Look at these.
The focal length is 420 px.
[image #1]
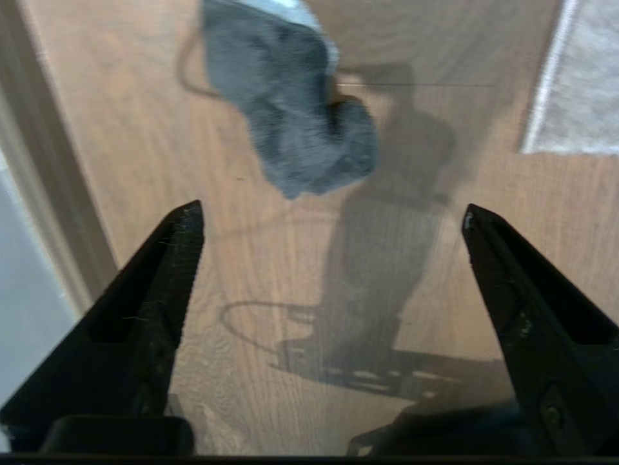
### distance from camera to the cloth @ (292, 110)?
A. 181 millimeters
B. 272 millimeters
B

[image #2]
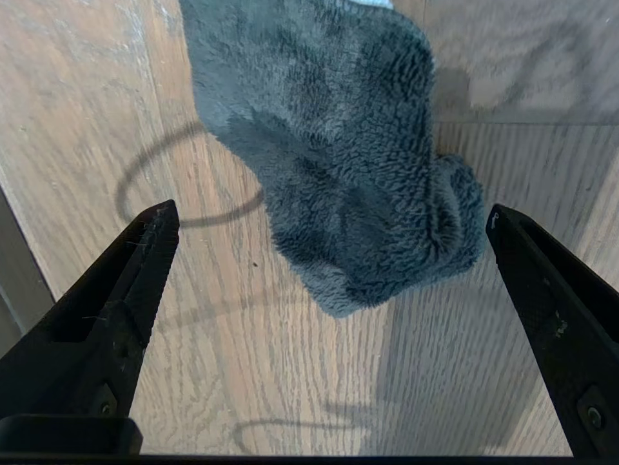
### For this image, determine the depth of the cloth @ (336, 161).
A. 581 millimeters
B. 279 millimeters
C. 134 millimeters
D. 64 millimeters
C

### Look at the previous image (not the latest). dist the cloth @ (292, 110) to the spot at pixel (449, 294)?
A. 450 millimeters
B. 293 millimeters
B

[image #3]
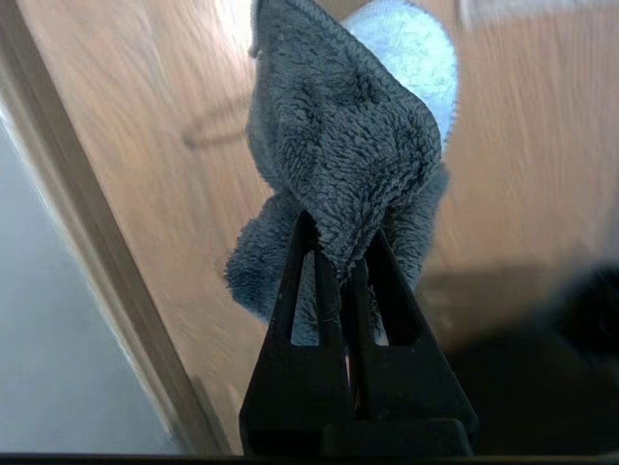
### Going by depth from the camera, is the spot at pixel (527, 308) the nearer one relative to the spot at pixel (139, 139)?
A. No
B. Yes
A

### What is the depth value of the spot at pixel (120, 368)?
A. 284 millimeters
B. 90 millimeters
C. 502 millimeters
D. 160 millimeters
C

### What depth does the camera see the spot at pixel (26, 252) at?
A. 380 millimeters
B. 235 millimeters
A

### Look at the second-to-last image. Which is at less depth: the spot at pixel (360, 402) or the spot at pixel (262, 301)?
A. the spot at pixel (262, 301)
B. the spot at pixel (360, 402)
A

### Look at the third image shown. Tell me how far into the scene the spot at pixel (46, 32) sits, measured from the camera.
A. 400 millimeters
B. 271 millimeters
A

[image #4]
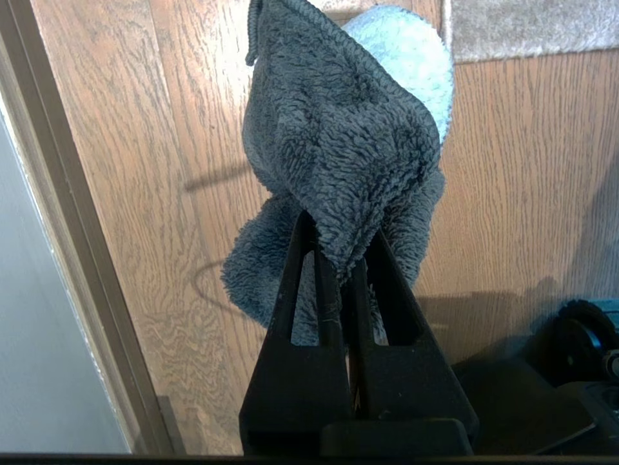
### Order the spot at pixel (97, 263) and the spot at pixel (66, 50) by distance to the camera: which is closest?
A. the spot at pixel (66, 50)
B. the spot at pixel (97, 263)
A

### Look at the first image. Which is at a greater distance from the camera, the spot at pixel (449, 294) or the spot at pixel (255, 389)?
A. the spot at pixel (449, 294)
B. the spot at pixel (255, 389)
B

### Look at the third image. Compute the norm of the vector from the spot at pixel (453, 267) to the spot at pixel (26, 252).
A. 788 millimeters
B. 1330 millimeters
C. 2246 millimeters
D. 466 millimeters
D

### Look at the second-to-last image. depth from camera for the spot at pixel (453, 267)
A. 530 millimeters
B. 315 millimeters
A

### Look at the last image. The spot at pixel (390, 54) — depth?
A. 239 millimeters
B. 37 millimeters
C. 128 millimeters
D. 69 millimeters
C

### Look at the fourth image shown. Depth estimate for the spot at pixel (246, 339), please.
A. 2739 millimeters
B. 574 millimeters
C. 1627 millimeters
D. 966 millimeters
B

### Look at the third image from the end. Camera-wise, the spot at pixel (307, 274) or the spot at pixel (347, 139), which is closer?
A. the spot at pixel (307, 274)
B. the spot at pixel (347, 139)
B

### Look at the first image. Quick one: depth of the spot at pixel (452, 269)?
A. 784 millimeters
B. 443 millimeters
B

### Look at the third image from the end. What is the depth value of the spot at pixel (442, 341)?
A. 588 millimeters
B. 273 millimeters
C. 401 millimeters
B

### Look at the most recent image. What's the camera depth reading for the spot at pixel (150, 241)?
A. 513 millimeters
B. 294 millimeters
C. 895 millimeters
A

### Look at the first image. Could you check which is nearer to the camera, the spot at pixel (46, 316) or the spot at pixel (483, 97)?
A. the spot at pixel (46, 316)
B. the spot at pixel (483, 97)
B

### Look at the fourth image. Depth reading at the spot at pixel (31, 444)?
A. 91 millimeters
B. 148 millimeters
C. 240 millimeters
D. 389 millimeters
D

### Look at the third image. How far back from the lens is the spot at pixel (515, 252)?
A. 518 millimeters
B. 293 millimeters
A

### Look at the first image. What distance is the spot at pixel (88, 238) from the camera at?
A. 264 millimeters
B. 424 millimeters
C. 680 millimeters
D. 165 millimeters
B

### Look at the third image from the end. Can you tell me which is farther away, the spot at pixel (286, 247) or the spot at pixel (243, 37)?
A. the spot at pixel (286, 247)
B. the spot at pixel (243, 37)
A

